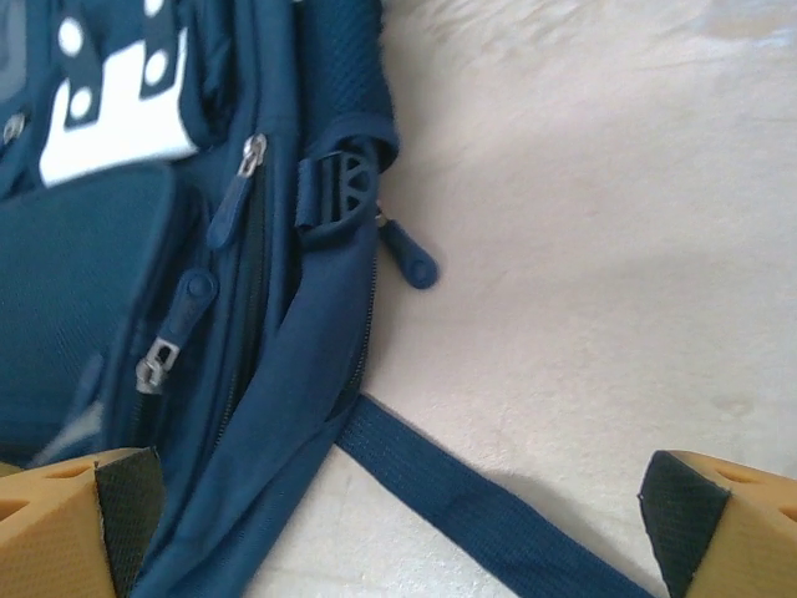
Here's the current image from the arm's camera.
Question: Swiping on a touchscreen showing this image from the buckle located at (339, 188) straight over to the flat strap located at (462, 491), would the swipe go right or left?
Answer: Right.

Question: If the robot grabbed the flat strap located at (462, 491) when it meant to grab the buckle located at (339, 188), did it err to the right or left?
Answer: Right.

